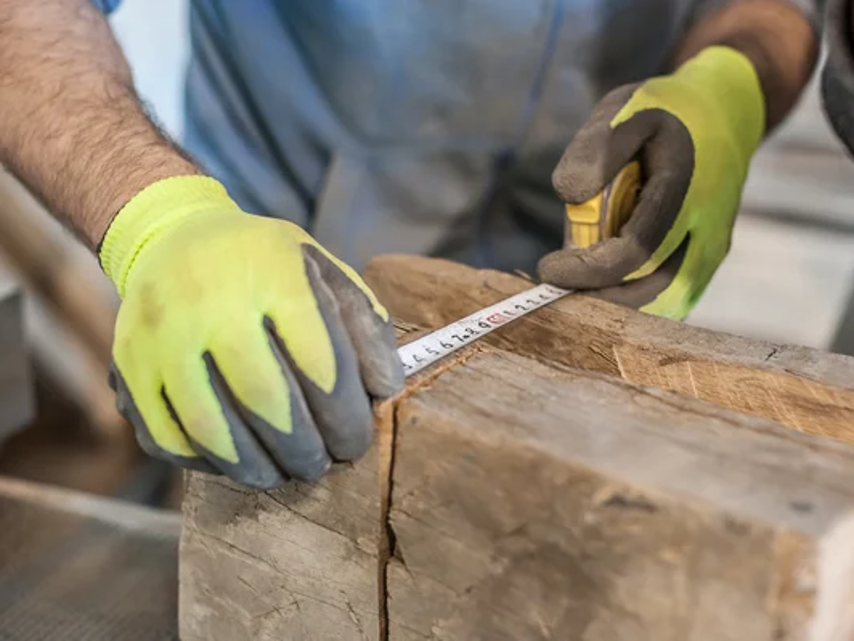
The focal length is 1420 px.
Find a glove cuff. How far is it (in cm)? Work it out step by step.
Pixel: (156, 219)
Edge pixels: (100, 261), (212, 179)
Size in pixels = sqrt((212 - 100)^2 + (261 - 179)^2) = 139 px
Actual size: about 8.8 cm
Depth = focal length * actual size / size in pixels = 1420 * 8.8 / 139 = 89.9 cm
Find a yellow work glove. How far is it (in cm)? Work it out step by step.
Pixel: (243, 338)
Edge pixels: (124, 209), (352, 457)
Size in pixels = sqrt((352 - 124)^2 + (457 - 209)^2) = 337 px
Actual size: about 18.5 cm
Depth = focal length * actual size / size in pixels = 1420 * 18.5 / 337 = 78.0 cm
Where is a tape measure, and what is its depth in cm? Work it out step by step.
Pixel: (514, 307)
Edge pixels: (405, 375), (639, 182)
Size in pixels = sqrt((639 - 405)^2 + (375 - 182)^2) = 303 px
Actual size: about 20.7 cm
Depth = focal length * actual size / size in pixels = 1420 * 20.7 / 303 = 97.0 cm
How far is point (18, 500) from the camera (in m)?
1.189
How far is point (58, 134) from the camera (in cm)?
100.1
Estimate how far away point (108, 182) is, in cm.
94.6
